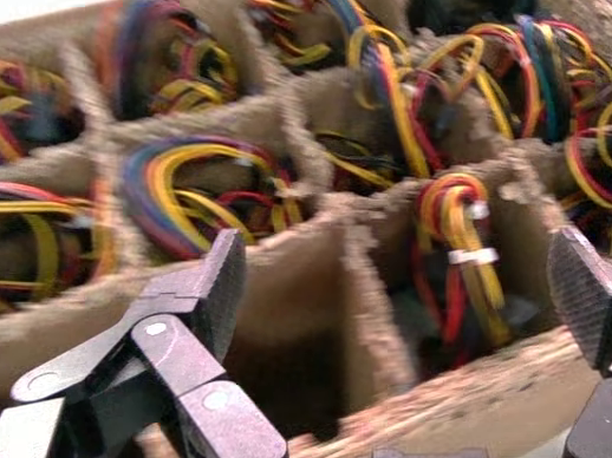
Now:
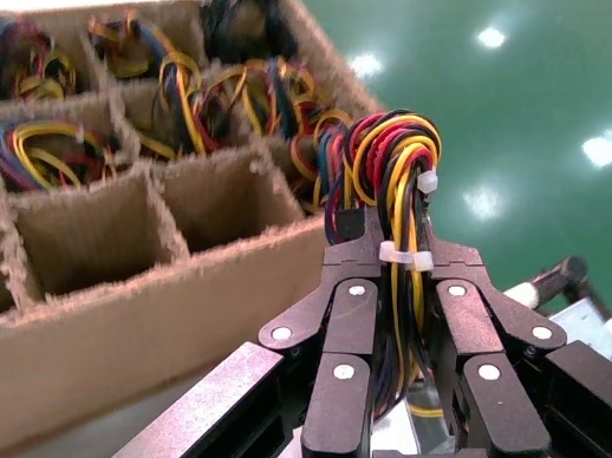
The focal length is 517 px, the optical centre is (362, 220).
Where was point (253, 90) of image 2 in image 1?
[489, 66]
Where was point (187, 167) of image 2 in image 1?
[402, 197]
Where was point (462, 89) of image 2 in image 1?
out of view
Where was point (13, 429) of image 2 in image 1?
out of view
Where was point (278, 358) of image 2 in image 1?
on the gripper
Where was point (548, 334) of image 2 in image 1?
on the gripper
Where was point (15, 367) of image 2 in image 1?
out of view
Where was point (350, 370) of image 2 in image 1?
on the gripper
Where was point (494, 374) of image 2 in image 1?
on the gripper
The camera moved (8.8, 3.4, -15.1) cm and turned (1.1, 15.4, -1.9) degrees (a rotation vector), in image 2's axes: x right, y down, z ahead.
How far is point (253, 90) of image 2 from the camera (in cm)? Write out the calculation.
Match in image 1: (489, 66)
Lens distortion: small
Without the rotation = (489, 66) rotated by (-1.1, -15.4, 1.9) degrees = (352, 83)
Shift in x = 352 − 253 = 99 px
Pixels from centre = 352 − 362 = -10 px
Depth = (focal length × move right − pixels from centre × move ahead) ÷ shift = (517 × 8.8 − (-10) × (-15.1)) ÷ 99 = (4549.6 − 151) ÷ 99 = 4398.6 ÷ 99 = 44.4 cm
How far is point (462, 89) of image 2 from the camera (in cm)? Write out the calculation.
Match in image 1: out of view, so can't triangulate
Depth ≈ 200.7 cm
